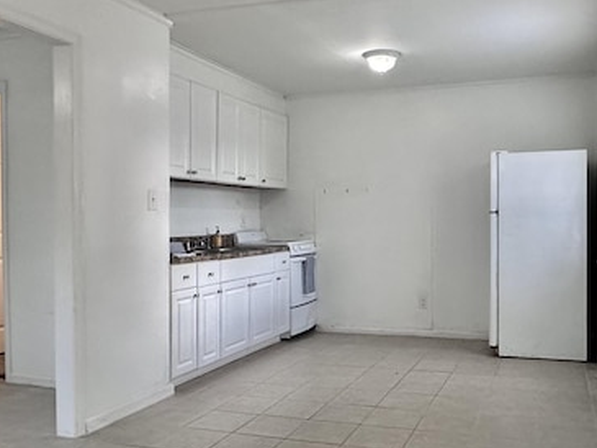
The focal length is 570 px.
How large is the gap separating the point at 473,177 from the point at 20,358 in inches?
162

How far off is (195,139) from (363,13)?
5.84 feet

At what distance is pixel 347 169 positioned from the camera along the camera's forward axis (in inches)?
236

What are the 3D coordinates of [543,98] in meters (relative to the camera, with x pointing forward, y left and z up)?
(5.18, -2.30, 1.17)

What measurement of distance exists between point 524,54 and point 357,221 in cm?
232

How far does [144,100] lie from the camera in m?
3.73

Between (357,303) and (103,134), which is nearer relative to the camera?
(103,134)

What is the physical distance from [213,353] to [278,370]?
52cm

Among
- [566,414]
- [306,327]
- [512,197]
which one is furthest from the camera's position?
[306,327]

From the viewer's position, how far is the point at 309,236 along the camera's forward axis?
6.17 m

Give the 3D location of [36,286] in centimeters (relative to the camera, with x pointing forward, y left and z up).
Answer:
(435, 185, -45)

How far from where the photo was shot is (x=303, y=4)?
3514mm

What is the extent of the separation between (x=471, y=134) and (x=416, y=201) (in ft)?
2.79

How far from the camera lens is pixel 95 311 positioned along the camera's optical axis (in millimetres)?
3342

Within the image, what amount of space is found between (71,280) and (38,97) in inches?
68.3

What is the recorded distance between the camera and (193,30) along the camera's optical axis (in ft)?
13.6

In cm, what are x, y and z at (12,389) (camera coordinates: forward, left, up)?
(421, 196, -115)

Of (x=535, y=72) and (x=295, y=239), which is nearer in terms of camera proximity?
(x=535, y=72)

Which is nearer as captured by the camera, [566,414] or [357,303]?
[566,414]

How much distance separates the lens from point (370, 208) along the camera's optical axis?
5890 mm

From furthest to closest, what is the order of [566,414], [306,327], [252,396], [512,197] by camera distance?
[306,327]
[512,197]
[252,396]
[566,414]

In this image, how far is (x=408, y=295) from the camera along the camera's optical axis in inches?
226

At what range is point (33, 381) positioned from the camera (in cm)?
434
